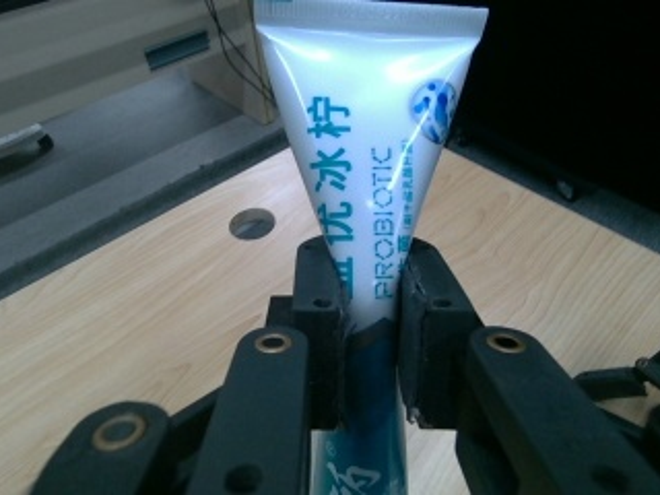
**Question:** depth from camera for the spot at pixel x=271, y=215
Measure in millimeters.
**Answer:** About 484 millimeters.

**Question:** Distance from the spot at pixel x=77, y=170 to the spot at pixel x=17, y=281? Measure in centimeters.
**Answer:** My estimate is 48.3 centimeters.

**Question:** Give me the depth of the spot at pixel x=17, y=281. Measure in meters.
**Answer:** About 1.322 meters.

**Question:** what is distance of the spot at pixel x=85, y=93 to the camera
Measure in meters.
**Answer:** It's about 1.269 meters away.

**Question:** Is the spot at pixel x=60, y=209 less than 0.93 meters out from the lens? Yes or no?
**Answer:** No.

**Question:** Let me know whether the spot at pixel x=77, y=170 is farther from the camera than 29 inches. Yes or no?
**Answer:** Yes.

